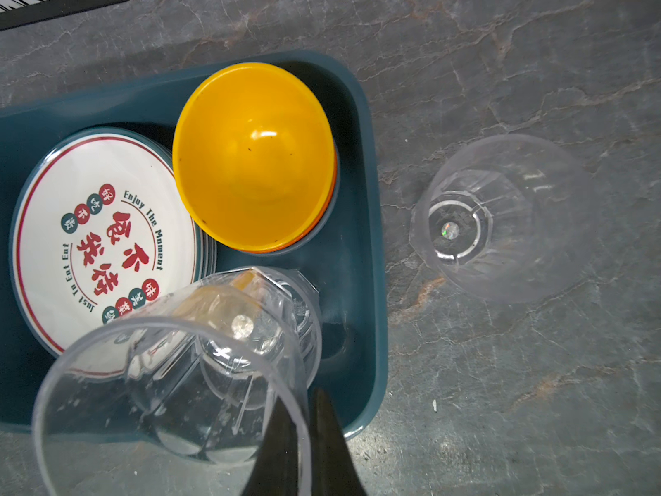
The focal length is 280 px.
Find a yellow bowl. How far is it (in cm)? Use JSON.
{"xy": [253, 158], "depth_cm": 21.4}
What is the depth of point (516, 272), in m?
0.225
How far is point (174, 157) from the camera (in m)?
0.191
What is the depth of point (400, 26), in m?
0.243
